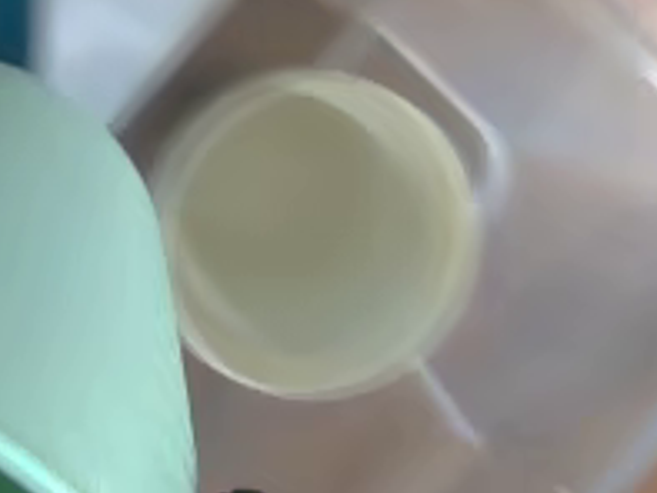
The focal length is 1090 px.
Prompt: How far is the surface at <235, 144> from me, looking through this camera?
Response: It's about 35.9 cm away.

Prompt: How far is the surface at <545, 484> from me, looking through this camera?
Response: It's about 42.0 cm away.

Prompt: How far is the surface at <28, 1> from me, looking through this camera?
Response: It's about 27.1 cm away.

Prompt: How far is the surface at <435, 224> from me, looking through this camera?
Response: It's about 27.6 cm away.

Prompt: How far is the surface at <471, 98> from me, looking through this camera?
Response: It's about 38.0 cm away.

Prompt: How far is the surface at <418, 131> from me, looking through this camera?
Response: It's about 26.9 cm away.

